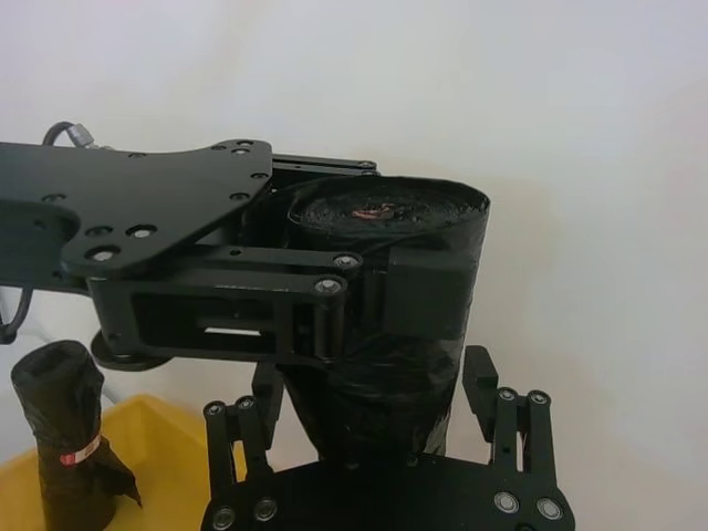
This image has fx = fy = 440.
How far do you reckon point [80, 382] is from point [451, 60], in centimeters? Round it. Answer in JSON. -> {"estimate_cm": 30}
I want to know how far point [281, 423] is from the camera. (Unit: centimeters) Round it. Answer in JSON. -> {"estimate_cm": 32}
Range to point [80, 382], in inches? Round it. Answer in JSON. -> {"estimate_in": 11}
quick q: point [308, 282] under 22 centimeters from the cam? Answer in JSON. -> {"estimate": true}
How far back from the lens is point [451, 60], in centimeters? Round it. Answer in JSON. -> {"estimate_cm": 18}
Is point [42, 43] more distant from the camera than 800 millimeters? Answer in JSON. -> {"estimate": false}
